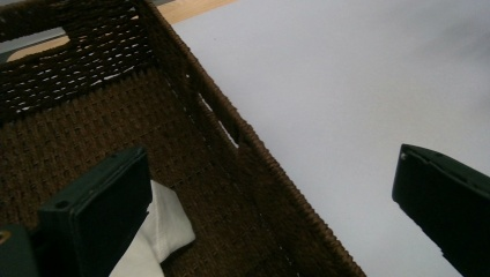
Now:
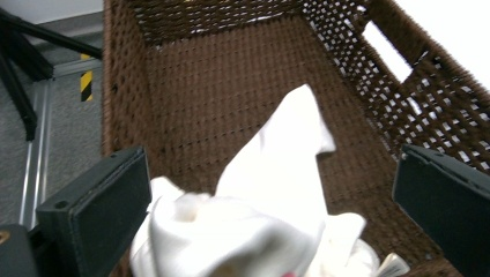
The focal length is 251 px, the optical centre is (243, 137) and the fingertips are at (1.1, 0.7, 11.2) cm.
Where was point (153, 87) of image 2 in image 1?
out of view
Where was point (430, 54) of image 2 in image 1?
[241, 136]
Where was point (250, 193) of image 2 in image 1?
out of view
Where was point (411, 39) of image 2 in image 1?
[224, 116]
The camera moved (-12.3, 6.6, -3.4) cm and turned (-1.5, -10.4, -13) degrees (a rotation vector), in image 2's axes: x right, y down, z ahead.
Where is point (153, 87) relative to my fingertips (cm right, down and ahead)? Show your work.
Match in image 1: out of view, so can't triangulate
Depth ≈ 32.9 cm
Right of the camera ≈ -12.0 cm
Down from the camera ≈ -6.7 cm
Offset = (right, down, depth) − fingertips = (-12.0, -6.7, 32.9) − (1.1, 0.7, 11.2) = (-13.1, -7.4, 21.7) cm
Between the fingers? no
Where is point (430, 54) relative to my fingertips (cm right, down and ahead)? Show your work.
Match in image 1: (241, 136)
Lens distortion: small
Without the rotation = (241, 136) rotated by (1.5, 10.4, 13) degrees = (288, 134)
Parallax in x = 288 − 430 = -142 px
Pixels from centre = 288 − 243 = 45 px
Depth = (focal length × move right − pixels from centre × move ahead) / parallax = (251 × (-12.3) − 45 × (-3.4)) / (-142) = (-3087.3 − (-153)) / (-142) = -2934.3 / (-142) = 20.7 cm
Right of the camera ≈ 15.6 cm
Down from the camera ≈ -7.0 cm
Offset = (right, down, depth) − fingertips = (15.6, -7.0, 20.7) − (1.1, 0.7, 11.2) = (14.5, -7.7, 9.5) cm
Between the fingers? no
